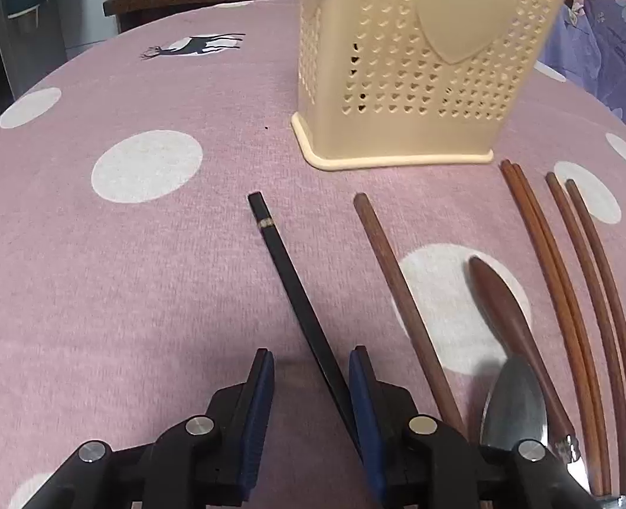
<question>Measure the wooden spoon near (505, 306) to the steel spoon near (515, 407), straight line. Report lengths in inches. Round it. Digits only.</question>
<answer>2</answer>
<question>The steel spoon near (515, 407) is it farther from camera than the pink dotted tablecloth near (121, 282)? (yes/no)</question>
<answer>No</answer>
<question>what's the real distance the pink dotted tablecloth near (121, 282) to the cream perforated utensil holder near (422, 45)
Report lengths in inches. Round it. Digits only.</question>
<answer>7</answer>
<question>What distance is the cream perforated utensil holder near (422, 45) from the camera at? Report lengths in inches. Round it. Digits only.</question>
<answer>6</answer>
